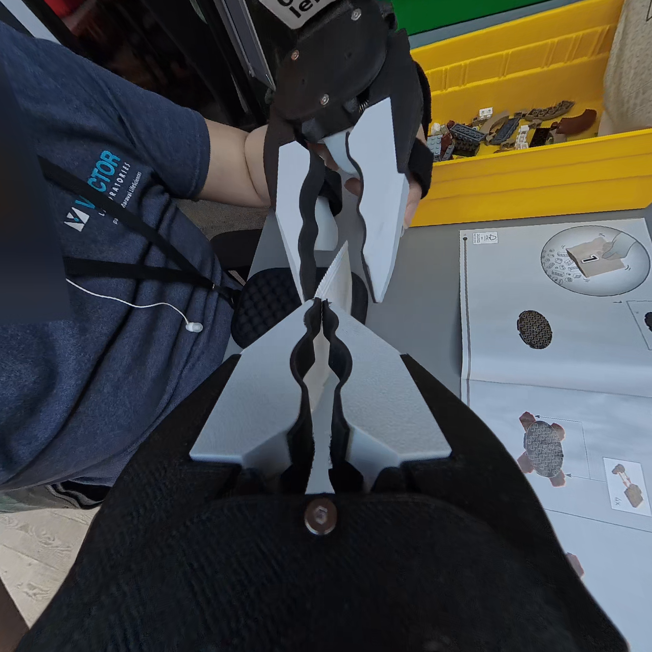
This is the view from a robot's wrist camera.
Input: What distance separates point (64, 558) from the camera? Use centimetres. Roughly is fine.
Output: Its depth is about 111 cm.
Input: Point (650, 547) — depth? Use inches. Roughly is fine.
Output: Point (650, 547) sits about 8 in away.
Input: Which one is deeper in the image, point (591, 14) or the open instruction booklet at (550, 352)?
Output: It would be point (591, 14).
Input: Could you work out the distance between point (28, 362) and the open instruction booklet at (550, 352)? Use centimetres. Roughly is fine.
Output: 46 cm or so.
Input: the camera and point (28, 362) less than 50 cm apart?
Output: Yes.
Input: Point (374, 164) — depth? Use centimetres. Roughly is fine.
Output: 14 cm, roughly.
